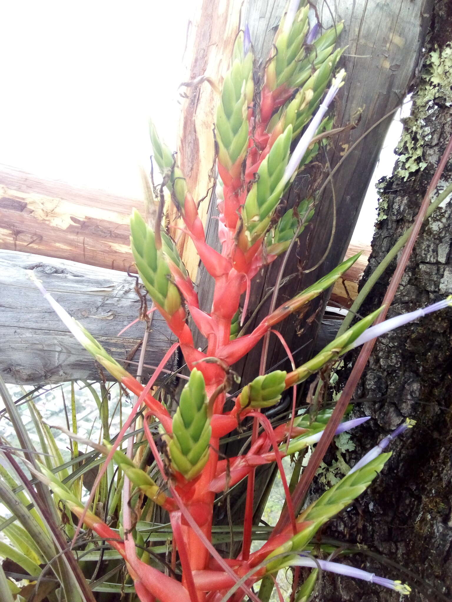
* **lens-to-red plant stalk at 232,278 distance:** 24.6 centimetres.
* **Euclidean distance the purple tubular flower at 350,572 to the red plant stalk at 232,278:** 15.8 centimetres.
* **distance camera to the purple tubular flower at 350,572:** 21.6 centimetres.
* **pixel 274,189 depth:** 22.3 centimetres.
